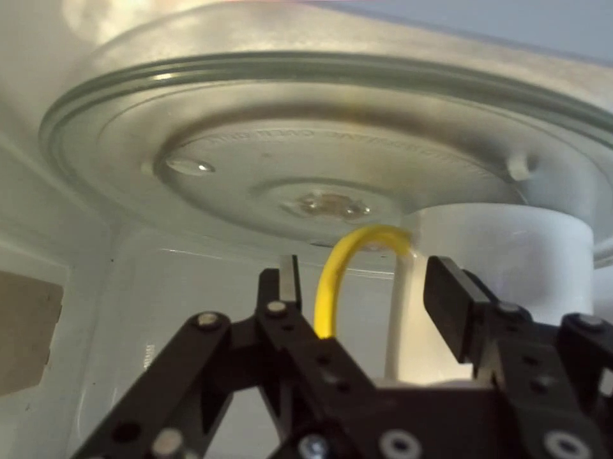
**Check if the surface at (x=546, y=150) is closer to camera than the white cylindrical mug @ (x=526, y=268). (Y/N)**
Y

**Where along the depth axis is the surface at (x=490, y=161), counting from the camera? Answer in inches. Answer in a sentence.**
The distance between the lens and the surface at (x=490, y=161) is 6.0 in.

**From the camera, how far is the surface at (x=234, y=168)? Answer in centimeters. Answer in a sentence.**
The surface at (x=234, y=168) lies at roughly 18.9 cm from the camera.

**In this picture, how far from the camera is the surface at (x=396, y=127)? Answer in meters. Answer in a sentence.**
Seen from the camera, the surface at (x=396, y=127) lies at a depth of 0.138 m.

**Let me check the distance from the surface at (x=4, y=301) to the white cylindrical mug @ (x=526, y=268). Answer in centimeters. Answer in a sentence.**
In the real scene, the surface at (x=4, y=301) and the white cylindrical mug @ (x=526, y=268) are separated by 21.5 cm, point to point.

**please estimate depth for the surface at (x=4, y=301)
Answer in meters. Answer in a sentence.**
From the viewpoint of this photo, the surface at (x=4, y=301) is 0.181 m away.

